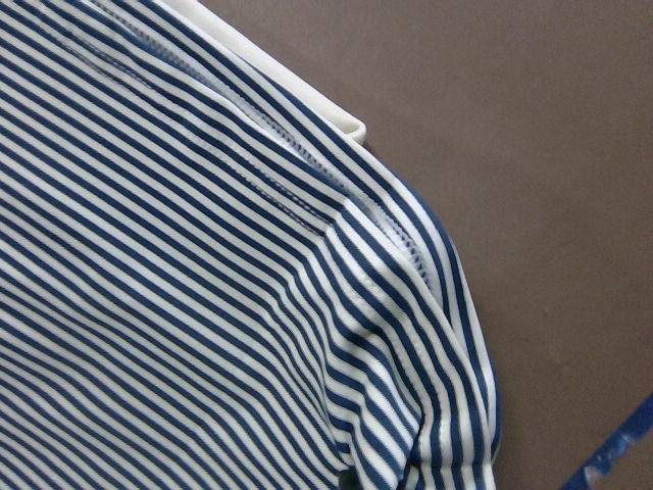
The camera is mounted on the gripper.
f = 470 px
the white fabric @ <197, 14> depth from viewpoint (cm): 19.4
